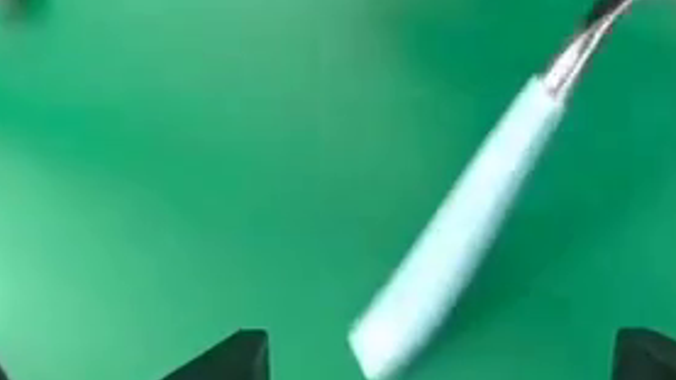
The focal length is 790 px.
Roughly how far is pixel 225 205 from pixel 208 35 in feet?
0.19

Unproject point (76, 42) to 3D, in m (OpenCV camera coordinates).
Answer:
(-0.099, -0.056, 0.306)

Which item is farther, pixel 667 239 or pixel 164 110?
pixel 164 110

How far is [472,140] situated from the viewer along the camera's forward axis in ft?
0.64

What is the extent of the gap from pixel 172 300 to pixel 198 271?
0.047 feet

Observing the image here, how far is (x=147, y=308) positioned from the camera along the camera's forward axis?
0.26 metres

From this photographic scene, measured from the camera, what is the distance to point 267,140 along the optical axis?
0.24 meters

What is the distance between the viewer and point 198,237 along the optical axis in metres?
0.25

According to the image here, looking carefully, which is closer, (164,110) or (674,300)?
(674,300)

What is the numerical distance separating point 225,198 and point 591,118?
114mm

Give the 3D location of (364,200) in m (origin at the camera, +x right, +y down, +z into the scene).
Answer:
(0.007, 0.003, 0.212)

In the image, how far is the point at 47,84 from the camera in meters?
0.31

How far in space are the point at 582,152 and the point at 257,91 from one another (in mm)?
105

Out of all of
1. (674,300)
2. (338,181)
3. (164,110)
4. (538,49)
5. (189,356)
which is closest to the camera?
(674,300)

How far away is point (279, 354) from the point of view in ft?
0.72

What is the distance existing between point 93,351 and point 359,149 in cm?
12.2

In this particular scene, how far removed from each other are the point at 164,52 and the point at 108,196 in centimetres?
5.4

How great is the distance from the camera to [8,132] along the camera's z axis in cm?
32.6

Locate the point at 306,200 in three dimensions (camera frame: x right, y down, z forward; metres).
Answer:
(-0.009, 0.003, 0.225)

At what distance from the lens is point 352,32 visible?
225 millimetres

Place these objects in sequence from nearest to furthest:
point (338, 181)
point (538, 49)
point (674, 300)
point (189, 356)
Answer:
point (674, 300)
point (538, 49)
point (338, 181)
point (189, 356)

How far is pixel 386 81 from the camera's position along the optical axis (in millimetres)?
215

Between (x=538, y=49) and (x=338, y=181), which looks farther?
(x=338, y=181)
